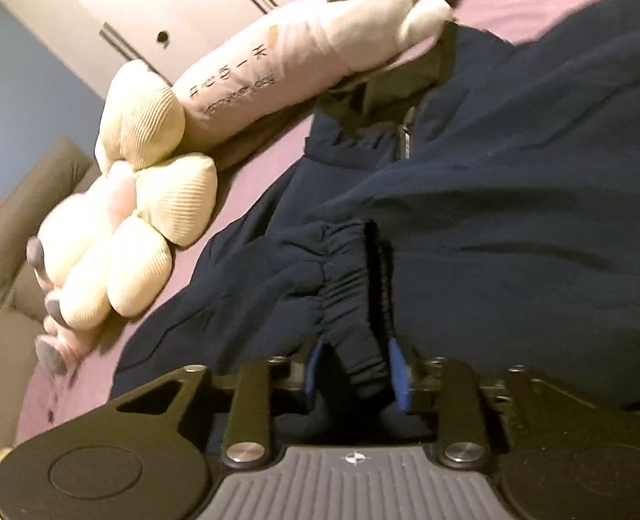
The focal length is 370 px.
Query: Depth reading at the point at 81,263, in inches?
Result: Maybe 24.2 inches.
Query: Say how far the point at 471,172 is from the point at 372,137. Give it in inches.
Result: About 5.9 inches, straight-line.
Query: What's the as-the-crow-flies distance from the point at 333,112 to the point at 81,263, in inches?
Result: Around 22.7 inches, point to point.
Query: Estimate the distance between the camera and the point at 163,7. Give it in inches.
Result: Somewhere near 61.2 inches.
